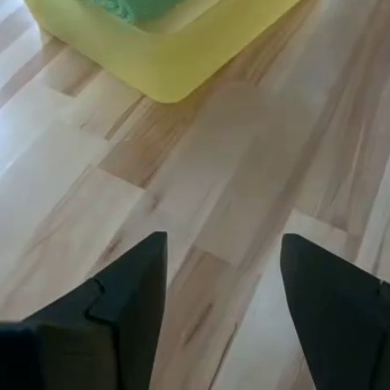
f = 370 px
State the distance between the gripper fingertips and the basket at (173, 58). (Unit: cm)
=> 16.4 cm.
